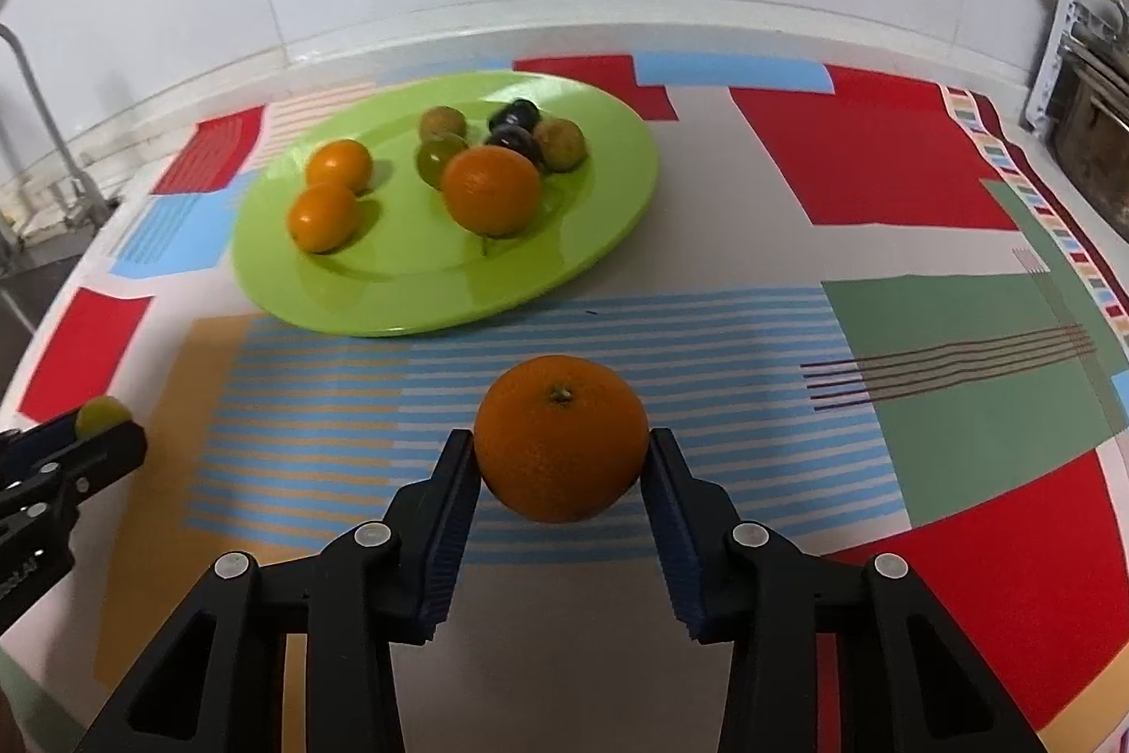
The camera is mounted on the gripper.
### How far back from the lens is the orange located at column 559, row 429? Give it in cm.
Approx. 10.0 cm.

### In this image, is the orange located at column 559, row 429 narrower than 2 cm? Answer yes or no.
No.

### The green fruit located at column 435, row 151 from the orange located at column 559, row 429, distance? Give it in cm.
Approx. 17.4 cm.

